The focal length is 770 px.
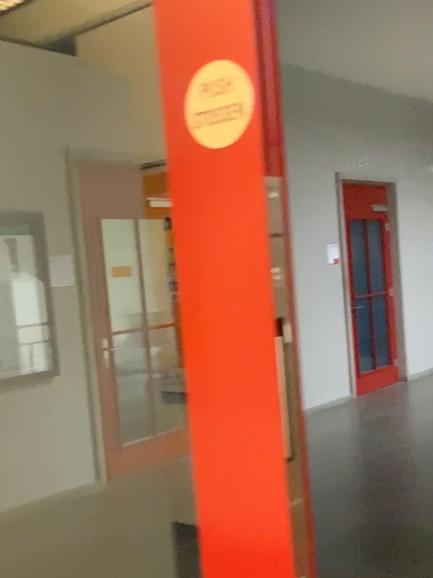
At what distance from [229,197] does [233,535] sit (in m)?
0.25

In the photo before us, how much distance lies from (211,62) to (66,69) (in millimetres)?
915

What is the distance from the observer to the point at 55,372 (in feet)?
4.43

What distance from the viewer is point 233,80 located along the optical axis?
55 cm

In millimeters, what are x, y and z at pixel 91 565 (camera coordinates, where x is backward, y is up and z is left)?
(-1384, -502, 227)

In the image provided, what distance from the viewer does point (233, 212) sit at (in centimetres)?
56

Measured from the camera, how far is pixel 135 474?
1.48 m

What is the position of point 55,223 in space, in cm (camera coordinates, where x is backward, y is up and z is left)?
(-137, 12, 28)

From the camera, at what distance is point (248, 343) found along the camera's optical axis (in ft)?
1.80

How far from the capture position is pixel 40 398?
1.32m

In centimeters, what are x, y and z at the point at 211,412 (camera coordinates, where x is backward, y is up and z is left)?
(-59, -9, 0)

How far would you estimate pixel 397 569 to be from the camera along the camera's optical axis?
3.63 metres

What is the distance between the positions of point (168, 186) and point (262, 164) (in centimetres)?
9

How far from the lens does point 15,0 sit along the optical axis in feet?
11.3

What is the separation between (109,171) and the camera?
1.47 m

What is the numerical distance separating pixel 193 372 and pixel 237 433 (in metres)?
0.06
